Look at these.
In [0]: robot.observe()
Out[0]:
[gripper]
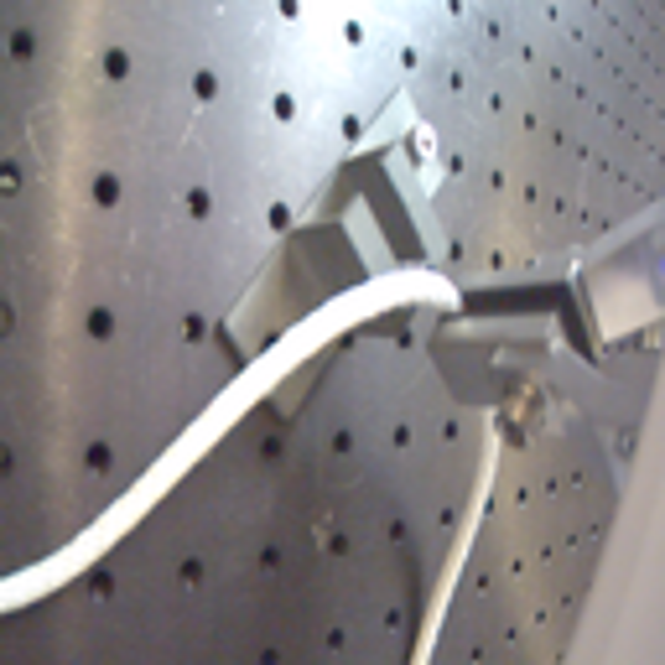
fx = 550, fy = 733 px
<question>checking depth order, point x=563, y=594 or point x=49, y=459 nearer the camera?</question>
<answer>point x=49, y=459</answer>
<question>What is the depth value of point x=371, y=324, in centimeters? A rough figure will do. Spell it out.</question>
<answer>sixteen centimetres</answer>
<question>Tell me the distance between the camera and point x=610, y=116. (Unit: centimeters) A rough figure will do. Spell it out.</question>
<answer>twenty-eight centimetres</answer>
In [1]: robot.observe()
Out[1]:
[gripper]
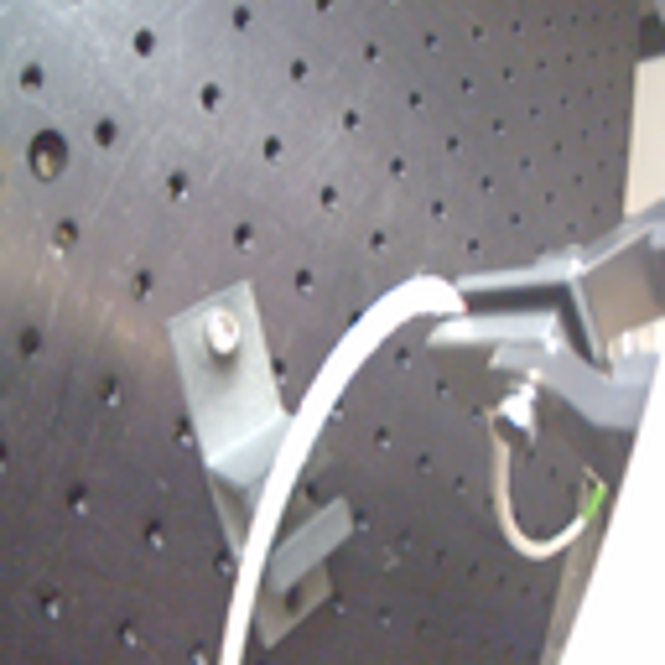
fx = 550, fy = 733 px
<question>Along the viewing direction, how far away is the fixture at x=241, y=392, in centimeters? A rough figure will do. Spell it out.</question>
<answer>seventeen centimetres</answer>
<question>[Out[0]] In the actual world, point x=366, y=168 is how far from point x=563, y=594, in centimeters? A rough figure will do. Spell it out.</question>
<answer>twenty-one centimetres</answer>
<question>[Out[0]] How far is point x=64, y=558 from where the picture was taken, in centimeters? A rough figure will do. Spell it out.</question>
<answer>twelve centimetres</answer>
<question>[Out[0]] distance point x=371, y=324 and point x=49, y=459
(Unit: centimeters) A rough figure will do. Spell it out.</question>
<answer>nine centimetres</answer>
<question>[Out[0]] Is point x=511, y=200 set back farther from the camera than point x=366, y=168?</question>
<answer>yes</answer>
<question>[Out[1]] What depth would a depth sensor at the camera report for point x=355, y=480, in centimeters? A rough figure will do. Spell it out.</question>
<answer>twenty centimetres</answer>
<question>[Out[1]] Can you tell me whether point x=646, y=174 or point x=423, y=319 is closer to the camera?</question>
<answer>point x=423, y=319</answer>
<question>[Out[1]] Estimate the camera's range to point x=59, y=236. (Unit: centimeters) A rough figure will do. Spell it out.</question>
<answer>fourteen centimetres</answer>
